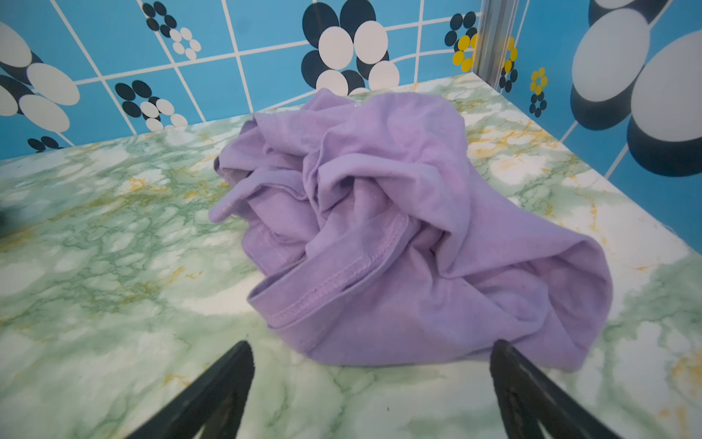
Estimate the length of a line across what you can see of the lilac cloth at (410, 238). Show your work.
Physical size ~ 19.3 cm
Edges: (408, 363), (414, 93)
Apparent size = sqrt((414 - 408)**2 + (363 - 93)**2) = 270 px
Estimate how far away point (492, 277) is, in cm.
14.6
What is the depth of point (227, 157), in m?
0.231
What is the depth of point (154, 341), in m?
0.164
